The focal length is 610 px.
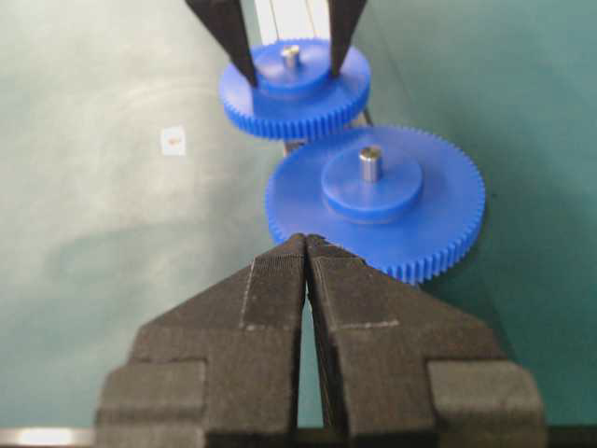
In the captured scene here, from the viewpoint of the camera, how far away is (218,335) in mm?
92

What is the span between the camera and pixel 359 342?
9.1cm

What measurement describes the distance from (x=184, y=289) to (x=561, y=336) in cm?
21.4

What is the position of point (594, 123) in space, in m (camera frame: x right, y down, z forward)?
(0.208, -0.076, 0.420)

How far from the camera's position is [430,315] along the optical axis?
0.322ft

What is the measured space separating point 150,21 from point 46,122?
0.154m

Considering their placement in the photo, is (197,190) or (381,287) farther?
(197,190)

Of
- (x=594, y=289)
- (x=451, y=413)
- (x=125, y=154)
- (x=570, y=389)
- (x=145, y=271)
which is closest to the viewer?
(x=451, y=413)

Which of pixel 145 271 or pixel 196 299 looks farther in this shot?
pixel 145 271

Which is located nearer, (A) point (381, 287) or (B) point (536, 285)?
(A) point (381, 287)

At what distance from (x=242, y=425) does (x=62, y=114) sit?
1.551 ft

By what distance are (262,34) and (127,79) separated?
0.122 m

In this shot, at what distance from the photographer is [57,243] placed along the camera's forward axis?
0.403 m

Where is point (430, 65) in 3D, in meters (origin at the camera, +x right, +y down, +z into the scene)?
(0.108, -0.133, 0.482)

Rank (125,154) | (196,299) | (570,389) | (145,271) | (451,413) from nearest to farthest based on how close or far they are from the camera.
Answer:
(451,413) → (196,299) → (570,389) → (145,271) → (125,154)

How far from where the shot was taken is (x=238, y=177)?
42.4cm

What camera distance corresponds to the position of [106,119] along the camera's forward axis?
0.484 meters

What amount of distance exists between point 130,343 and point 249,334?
27.4 centimetres

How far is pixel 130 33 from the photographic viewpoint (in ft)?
1.853

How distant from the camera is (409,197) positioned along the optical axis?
31.3 centimetres

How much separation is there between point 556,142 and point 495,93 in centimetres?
6.4

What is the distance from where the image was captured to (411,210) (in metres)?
0.320

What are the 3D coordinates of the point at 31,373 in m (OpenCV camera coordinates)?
(-0.148, 0.079, 0.341)
